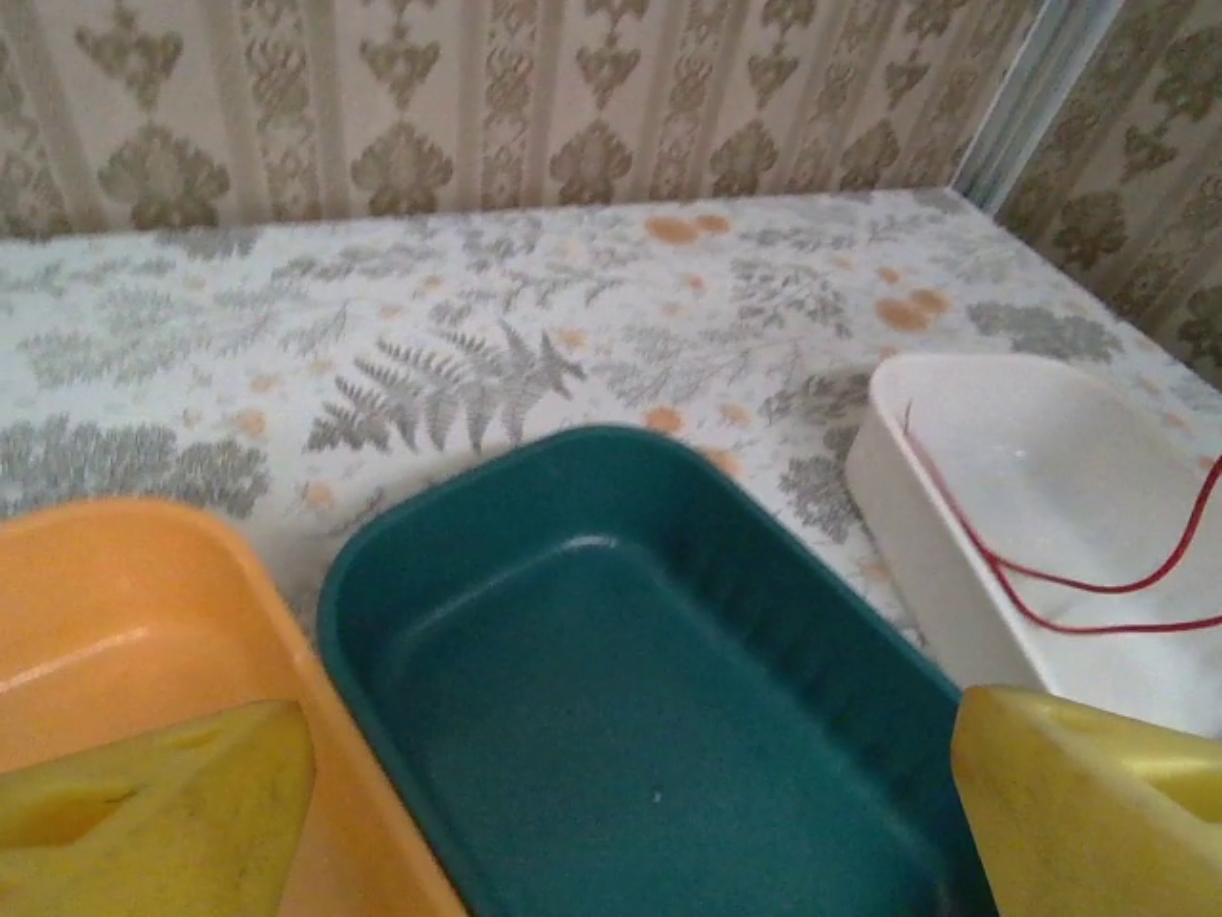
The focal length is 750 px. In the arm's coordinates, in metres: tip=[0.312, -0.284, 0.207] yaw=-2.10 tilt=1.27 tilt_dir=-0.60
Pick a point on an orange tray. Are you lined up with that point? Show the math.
Orange tray: at (115, 631)
Going straight down, the gripper lands: below the picture
Error right in the picture ≈ -0.155 m
Error up in the picture ≈ 0.111 m
Picture right, in the arm's axes = (cos(yaw), sin(yaw)) = (cos(-2.10), sin(-2.10)) = (-0.505, -0.863)
Picture up, in the arm's axes = (-sin(yaw), cos(yaw)) = (0.863, -0.505)
Move = error right × picture right + error up × picture up = -0.155 × (-0.505, -0.863) + 0.111 × (0.863, -0.505) = (0.174, 0.078) m
Goal = tip + move = (0.312, -0.284) + (0.174, 0.078) = (0.486, -0.206) m
Distance to move = √(0.174² + 0.078²) = 0.191 m
Lined up (within 0.02 m)? 0.191 ≥ 0.02, so no
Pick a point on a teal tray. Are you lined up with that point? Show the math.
Teal tray: at (764, 574)
Going straight down, the gripper lands: below the picture
Error right in the picture ≈ 0.083 m
Error up in the picture ≈ 0.137 m
Picture right, in the arm's axes = (cos(yaw), sin(yaw)) = (cos(-2.10), sin(-2.10)) = (-0.505, -0.863)
Picture up, in the arm's axes = (-sin(yaw), cos(yaw)) = (0.863, -0.505)
Move = error right × picture right + error up × picture up = 0.083 × (-0.505, -0.863) + 0.137 × (0.863, -0.505) = (0.076, -0.141) m
Goal = tip + move = (0.312, -0.284) + (0.076, -0.141) = (0.388, -0.425) m
Distance to move = √(0.076² + (-0.141)²) = 0.160 m
Lined up (within 0.02 m)? 0.160 ≥ 0.02, so no
